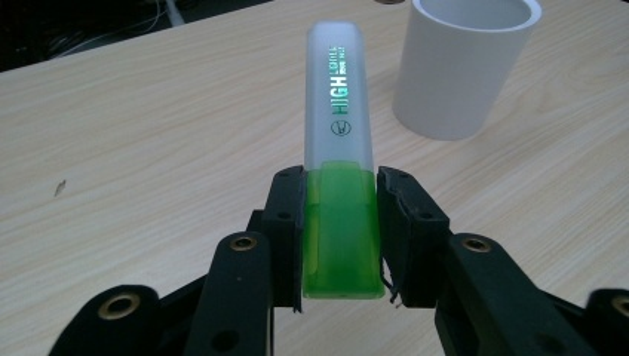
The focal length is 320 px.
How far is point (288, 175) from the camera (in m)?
0.096
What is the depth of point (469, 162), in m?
0.259
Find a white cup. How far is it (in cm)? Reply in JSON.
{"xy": [463, 63], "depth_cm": 22.1}
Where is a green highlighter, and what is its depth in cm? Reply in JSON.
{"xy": [338, 178], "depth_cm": 9.0}
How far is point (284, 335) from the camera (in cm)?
17.9
